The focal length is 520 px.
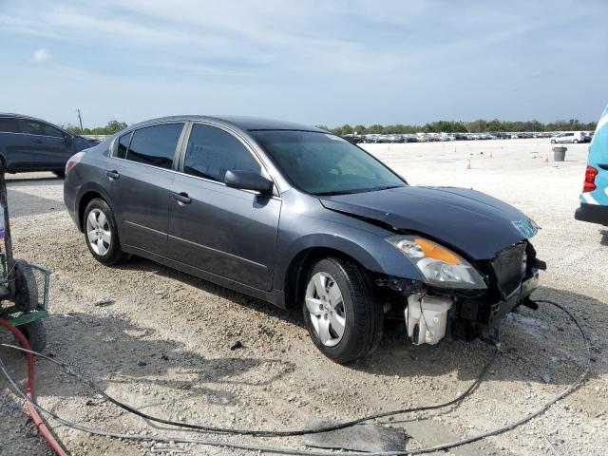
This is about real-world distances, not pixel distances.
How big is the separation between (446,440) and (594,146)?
5530mm

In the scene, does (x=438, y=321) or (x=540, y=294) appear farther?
(x=540, y=294)

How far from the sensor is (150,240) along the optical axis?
4.82 meters

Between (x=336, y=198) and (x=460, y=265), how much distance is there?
1.05 meters

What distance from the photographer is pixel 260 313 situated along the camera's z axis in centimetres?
446

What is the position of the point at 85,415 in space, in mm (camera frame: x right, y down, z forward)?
(-1238, 1065, 2928)

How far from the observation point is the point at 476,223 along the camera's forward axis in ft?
11.7

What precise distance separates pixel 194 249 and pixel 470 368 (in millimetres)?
2372

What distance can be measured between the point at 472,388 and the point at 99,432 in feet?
7.44

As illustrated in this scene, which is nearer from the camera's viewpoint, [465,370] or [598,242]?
[465,370]

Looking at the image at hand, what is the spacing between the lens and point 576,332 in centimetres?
420

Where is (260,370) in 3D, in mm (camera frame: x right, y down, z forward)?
(-296, 972, 3529)

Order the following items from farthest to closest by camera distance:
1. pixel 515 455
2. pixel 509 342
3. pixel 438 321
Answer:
1. pixel 509 342
2. pixel 438 321
3. pixel 515 455

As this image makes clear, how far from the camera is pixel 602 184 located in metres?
6.71

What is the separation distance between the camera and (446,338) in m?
3.53

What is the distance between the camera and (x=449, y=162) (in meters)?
25.8

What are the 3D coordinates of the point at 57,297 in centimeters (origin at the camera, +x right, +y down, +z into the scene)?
(-227, 64, 475)

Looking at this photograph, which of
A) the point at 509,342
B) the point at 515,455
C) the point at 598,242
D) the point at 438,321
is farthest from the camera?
the point at 598,242

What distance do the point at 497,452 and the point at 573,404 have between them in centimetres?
79

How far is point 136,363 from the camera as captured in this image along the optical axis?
3562 millimetres

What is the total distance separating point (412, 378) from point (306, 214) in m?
1.34

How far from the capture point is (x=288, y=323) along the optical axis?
14.0 ft

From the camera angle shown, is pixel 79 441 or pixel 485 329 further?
pixel 485 329
